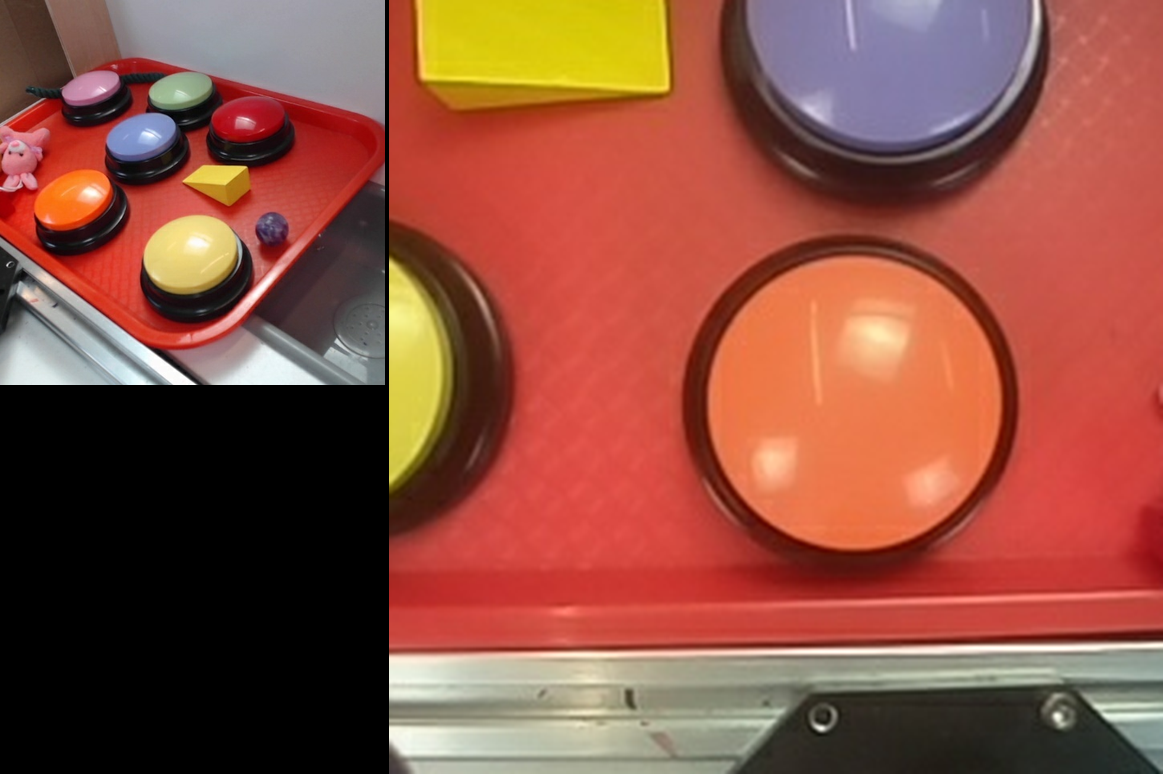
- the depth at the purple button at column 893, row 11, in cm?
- 26cm
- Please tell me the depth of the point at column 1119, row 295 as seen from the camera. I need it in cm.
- 28cm
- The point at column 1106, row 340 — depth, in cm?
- 28cm
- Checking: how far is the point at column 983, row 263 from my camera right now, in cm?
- 28cm
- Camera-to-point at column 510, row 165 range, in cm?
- 29cm
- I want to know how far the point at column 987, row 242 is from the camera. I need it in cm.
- 28cm
